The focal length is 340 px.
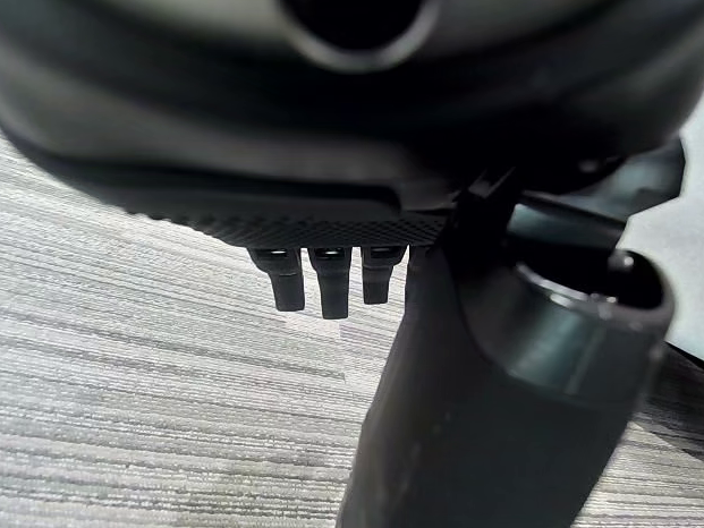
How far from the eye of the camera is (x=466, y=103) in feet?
0.154

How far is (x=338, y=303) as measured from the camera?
0.161 metres

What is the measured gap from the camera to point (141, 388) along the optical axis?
30.2cm

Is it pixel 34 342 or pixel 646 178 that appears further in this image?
pixel 34 342

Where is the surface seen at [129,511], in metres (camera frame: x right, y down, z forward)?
(-0.143, 0.159, 0.220)

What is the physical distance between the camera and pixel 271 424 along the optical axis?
322 mm

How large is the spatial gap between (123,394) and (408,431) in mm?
309

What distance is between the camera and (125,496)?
0.739 ft

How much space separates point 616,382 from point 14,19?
8.7cm

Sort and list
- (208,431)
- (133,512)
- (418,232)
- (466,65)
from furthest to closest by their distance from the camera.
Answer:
(208,431)
(133,512)
(418,232)
(466,65)

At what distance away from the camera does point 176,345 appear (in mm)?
363

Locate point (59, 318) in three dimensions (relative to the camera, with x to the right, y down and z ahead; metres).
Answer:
(-0.274, 0.052, 0.333)

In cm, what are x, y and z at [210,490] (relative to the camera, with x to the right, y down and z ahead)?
(-10.4, 16.6, 25.0)

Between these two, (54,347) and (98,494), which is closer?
(98,494)

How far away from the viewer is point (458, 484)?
0.198ft

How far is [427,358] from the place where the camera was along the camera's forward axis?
6.6cm

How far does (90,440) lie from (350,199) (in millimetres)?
296

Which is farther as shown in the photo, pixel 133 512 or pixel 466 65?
pixel 133 512

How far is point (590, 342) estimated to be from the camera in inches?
1.88

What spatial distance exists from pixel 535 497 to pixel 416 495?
0.022m

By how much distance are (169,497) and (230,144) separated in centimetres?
27.7

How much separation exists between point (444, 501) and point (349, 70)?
73 mm

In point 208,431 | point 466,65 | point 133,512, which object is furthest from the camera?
point 208,431
